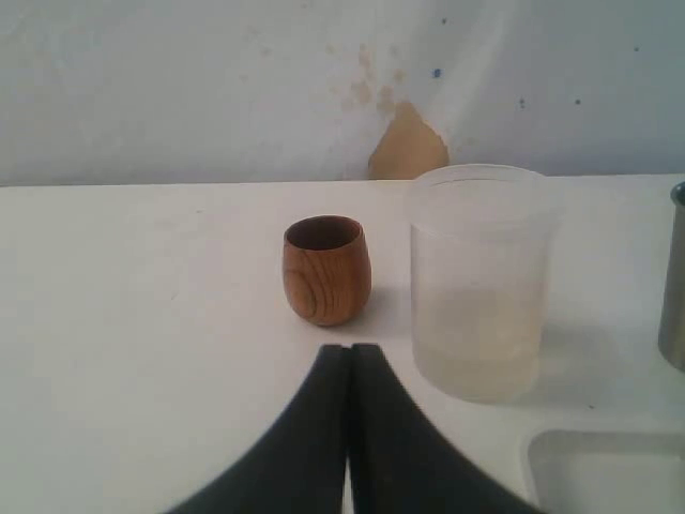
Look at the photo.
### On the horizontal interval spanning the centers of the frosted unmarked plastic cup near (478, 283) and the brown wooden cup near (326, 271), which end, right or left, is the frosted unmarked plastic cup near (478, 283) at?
right

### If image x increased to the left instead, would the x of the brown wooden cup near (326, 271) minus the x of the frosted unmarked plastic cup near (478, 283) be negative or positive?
positive

